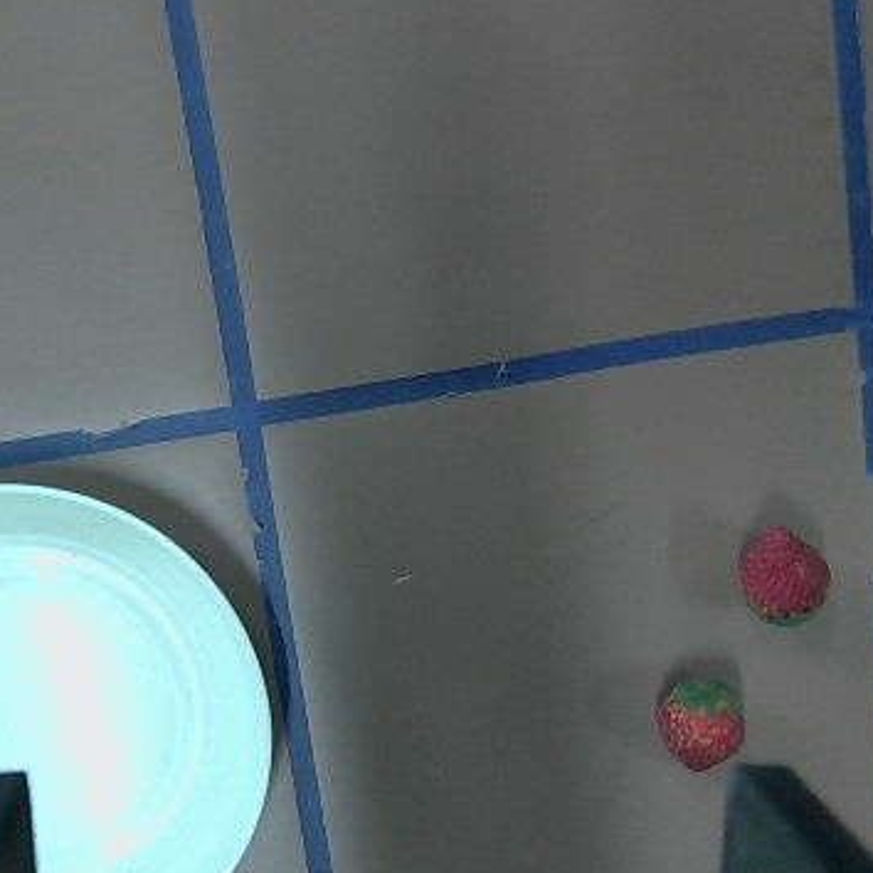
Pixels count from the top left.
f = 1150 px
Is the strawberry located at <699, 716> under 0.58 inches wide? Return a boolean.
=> False
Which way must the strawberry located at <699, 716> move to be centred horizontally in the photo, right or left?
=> Left.
